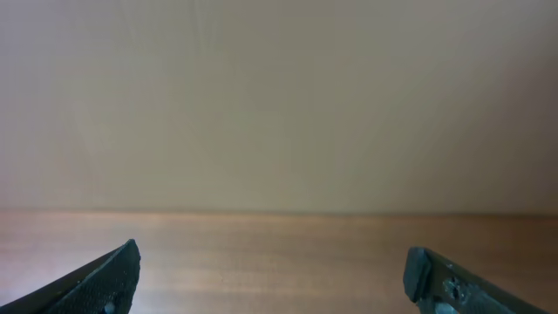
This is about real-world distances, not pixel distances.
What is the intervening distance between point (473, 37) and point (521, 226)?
47.0 cm

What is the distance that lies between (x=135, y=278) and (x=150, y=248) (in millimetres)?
586

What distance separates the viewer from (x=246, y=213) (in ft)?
2.141

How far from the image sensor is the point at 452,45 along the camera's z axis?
1.344 feet

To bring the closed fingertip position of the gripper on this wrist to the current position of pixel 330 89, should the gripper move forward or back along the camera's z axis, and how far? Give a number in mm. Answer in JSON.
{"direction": "forward", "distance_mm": 364}

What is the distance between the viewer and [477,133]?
0.497 metres

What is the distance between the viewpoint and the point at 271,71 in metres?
0.442

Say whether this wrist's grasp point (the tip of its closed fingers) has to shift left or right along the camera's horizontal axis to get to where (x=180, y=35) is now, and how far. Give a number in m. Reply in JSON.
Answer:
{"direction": "left", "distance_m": 0.139}

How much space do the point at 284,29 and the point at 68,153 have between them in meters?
0.490

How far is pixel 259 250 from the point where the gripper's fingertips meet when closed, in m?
0.530

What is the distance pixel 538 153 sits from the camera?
51.7cm

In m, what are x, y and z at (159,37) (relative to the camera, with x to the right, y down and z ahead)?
(-0.171, -0.175, 0.415)

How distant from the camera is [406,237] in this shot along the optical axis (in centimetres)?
60.8

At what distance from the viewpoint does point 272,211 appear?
0.645 metres

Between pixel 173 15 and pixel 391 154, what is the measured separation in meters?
0.433

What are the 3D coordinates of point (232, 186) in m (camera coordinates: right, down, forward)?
(-0.093, 0.063, 0.600)

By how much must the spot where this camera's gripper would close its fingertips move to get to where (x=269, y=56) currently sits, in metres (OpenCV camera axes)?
(-0.009, -0.186, 0.333)

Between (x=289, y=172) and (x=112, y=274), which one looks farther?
(x=289, y=172)

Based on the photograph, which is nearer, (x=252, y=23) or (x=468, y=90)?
(x=252, y=23)

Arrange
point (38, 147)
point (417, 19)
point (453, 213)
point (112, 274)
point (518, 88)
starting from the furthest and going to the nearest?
point (453, 213) > point (38, 147) > point (518, 88) > point (417, 19) > point (112, 274)

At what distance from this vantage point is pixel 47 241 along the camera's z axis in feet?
2.079

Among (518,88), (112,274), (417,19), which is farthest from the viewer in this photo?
(518,88)

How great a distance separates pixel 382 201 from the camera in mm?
612

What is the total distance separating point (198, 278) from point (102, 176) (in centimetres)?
29.7

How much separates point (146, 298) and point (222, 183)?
25.7cm

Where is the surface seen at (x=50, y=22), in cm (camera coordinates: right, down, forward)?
(-32.8, -19.4, 40.6)

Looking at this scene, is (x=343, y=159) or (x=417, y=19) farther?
(x=343, y=159)
